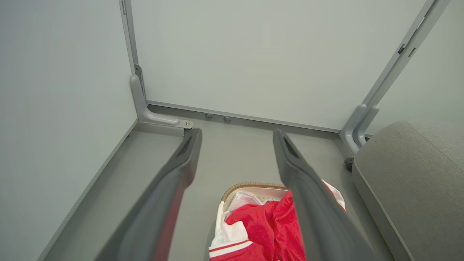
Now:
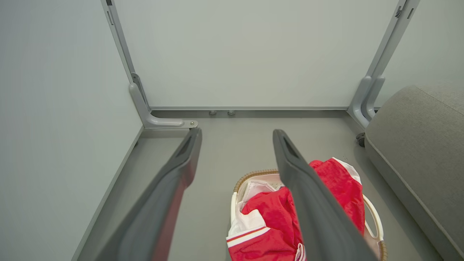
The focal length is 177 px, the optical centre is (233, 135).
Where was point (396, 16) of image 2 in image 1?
[399, 52]
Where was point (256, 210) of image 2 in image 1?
[240, 222]
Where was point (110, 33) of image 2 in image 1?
[120, 22]
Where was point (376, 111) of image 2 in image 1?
[367, 138]
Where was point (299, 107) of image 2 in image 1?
[295, 123]
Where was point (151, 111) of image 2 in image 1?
[148, 105]
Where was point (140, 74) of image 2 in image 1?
[143, 66]
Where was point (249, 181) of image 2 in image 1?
[237, 192]
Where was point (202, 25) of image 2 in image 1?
[213, 30]
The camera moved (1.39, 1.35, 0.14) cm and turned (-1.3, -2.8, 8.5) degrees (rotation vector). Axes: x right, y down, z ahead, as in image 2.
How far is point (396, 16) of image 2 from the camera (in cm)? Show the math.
In image 1: (399, 52)
Lens distortion: too large to triangulate
Depth by eye ~ 64.1 cm
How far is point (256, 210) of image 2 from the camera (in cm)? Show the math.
In image 1: (240, 222)
Lens distortion: small
Without the rotation = (240, 222) rotated by (1.3, 2.8, -8.5) degrees = (261, 215)
Disparity in x = 261 - 256 = 5 px, too small to triangulate
Depth by eye ~ 45.1 cm
